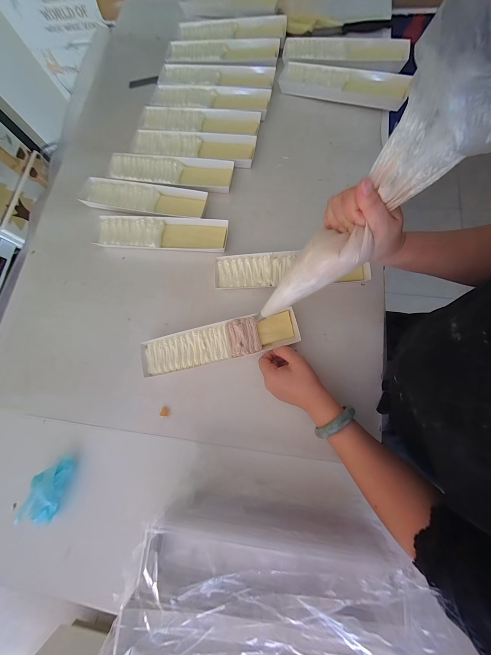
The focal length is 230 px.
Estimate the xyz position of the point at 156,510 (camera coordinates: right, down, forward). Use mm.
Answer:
(-136, 284, 364)

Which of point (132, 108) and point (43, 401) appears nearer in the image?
point (43, 401)

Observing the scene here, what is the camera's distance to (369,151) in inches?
20.46

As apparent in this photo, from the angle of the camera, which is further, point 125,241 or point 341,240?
point 125,241

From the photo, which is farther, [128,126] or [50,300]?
[128,126]

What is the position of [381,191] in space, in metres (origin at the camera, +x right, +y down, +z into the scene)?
(0.144, -0.144, 0.232)

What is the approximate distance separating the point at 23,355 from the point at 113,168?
46.2cm

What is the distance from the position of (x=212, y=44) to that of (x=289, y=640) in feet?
3.775

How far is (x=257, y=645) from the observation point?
23.7 cm

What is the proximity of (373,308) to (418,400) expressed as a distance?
0.217 meters

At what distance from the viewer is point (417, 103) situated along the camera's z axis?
16.6 centimetres

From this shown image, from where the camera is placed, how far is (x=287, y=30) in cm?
60.1

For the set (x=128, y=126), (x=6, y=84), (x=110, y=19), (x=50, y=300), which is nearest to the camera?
(x=50, y=300)

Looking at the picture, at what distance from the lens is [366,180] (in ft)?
0.730

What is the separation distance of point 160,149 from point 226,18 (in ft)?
1.558

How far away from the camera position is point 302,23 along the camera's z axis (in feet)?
1.992

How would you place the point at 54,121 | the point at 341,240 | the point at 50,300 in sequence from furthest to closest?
the point at 54,121 → the point at 50,300 → the point at 341,240

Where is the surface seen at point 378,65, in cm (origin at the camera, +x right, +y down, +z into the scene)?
(32.3, -63.2, 52.8)

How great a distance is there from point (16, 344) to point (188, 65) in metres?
0.797

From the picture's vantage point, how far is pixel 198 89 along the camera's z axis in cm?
57.3

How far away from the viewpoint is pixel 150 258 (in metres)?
0.514

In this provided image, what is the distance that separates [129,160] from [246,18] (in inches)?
20.44

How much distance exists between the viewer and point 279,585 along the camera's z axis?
0.821 ft
